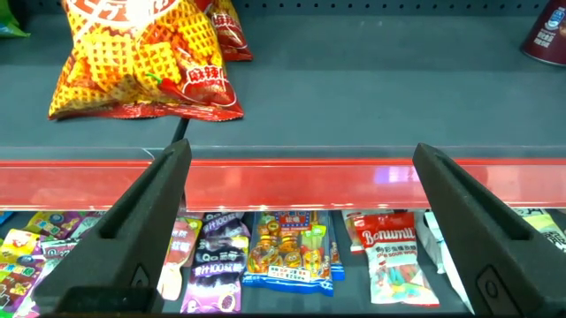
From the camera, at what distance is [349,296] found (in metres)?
0.50

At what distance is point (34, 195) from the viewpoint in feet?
0.67

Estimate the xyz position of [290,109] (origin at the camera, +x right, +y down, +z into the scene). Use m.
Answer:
(0.007, -0.045, 0.247)

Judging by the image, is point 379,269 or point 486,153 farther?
point 379,269

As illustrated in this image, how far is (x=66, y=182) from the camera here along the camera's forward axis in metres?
0.20

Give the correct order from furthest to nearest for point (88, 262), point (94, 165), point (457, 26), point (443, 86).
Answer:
point (457, 26)
point (443, 86)
point (94, 165)
point (88, 262)

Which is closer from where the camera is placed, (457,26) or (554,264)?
(554,264)

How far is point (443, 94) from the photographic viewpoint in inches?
10.55

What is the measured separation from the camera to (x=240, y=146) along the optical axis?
0.21 metres

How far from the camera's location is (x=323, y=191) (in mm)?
212

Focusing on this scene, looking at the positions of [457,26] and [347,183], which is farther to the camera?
[457,26]

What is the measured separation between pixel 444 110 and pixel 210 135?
0.20 metres

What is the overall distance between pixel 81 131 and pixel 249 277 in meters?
0.39

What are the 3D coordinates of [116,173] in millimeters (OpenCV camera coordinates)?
(-114, 7, 198)

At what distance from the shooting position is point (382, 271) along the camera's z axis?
0.52m

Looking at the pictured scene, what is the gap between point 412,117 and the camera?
24.2 centimetres

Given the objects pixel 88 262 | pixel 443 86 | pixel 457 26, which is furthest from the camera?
pixel 457 26

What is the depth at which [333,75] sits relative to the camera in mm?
288

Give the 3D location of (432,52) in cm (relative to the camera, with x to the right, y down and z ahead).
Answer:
(17.1, -12.6, 32.7)

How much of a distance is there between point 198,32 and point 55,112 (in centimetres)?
12.2

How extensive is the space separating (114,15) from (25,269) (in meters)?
0.59

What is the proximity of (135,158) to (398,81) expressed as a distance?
24.3 cm

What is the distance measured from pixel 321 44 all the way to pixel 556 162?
242 mm
